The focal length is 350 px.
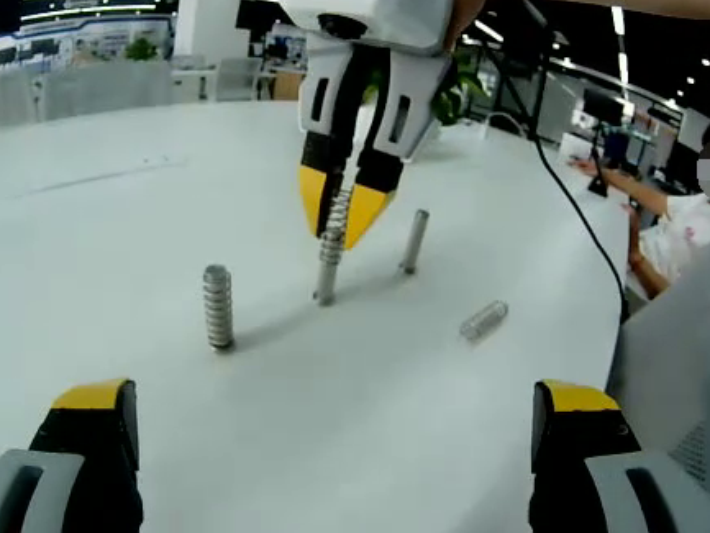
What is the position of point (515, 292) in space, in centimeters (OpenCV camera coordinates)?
(15.5, 2.7, 31.1)

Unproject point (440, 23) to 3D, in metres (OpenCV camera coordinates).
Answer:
(0.041, -0.109, 0.127)

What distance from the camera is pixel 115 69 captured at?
0.725 meters

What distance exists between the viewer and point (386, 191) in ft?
0.628

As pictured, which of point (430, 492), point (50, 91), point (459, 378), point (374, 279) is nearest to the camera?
point (430, 492)

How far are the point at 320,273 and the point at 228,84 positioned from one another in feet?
10.306

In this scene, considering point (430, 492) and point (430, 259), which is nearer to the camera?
point (430, 492)

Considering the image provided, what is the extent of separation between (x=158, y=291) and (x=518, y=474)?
26.6 centimetres

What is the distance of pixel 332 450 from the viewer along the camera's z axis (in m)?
0.157

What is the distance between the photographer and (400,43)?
13.9 centimetres

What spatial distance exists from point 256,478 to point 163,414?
59mm

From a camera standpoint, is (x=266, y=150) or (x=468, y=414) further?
(x=266, y=150)

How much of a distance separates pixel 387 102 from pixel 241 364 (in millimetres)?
170

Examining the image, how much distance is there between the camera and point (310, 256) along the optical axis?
1.004ft

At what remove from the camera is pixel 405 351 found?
22.7cm

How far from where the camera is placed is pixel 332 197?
0.211 metres

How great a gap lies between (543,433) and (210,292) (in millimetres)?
161

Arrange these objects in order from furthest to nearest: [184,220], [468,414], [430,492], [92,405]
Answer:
1. [184,220]
2. [468,414]
3. [430,492]
4. [92,405]

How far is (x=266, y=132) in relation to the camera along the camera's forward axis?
69.2 centimetres

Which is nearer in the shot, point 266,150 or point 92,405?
point 92,405

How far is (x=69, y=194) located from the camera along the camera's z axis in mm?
318

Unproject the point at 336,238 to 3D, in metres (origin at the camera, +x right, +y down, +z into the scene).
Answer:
(-0.012, -0.018, 0.224)

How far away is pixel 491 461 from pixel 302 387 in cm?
11.6
